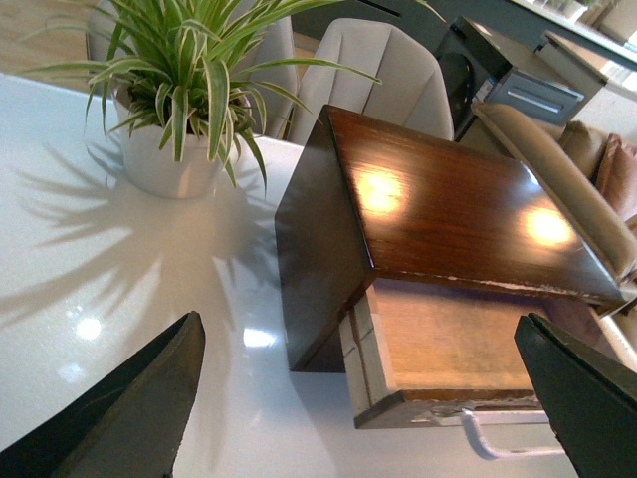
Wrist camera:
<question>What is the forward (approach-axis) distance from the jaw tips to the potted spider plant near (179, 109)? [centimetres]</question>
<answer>The gripper's remaining advance to be level with the potted spider plant near (179, 109) is 33 centimetres.</answer>
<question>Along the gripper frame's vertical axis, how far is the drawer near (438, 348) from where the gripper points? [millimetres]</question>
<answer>For the arm to point straight at the drawer near (438, 348), its up/down shift in the gripper's frame is 232 millimetres down.</answer>
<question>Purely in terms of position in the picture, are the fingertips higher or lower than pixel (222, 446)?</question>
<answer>In the picture, the fingertips appear higher than pixel (222, 446).</answer>
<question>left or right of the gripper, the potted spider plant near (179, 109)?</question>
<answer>Compared with the jaws, the potted spider plant near (179, 109) is off to the left.</answer>
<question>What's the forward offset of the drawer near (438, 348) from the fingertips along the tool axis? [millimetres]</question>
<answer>To be level with the drawer near (438, 348), the gripper must still advance 227 millimetres.</answer>
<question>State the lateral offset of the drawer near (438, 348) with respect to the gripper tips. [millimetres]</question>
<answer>Compared with the fingertips, the drawer near (438, 348) sits off to the side by 118 millimetres right.</answer>
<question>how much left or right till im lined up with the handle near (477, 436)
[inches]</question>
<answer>With respect to the gripper tips, the lateral displacement of the handle near (477, 436) is 5 inches right.</answer>
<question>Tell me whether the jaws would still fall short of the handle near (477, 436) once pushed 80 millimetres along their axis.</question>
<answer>Yes</answer>
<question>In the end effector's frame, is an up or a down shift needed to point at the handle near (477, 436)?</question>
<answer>In the end effector's frame, the vertical direction toward the handle near (477, 436) is down.</answer>
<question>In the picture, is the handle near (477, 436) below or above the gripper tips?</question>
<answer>The handle near (477, 436) appears below the gripper tips in the picture.</answer>
